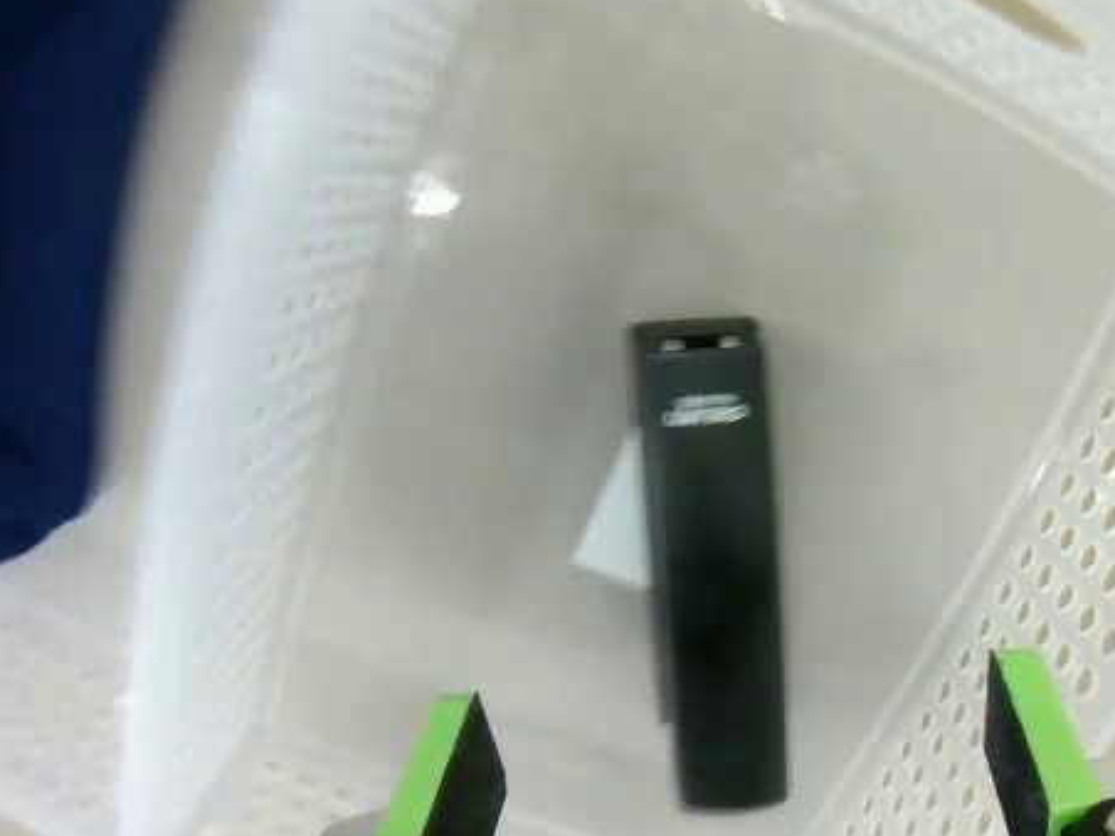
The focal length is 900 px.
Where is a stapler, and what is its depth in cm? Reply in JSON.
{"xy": [714, 561], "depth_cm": 19.8}
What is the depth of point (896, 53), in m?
0.20
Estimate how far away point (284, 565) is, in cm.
23.6
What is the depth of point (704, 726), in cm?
20.5
